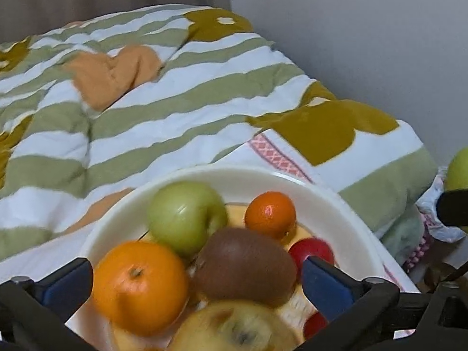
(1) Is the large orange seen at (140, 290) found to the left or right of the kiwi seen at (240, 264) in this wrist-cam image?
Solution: left
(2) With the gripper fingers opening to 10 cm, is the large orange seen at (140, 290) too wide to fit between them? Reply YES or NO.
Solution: NO
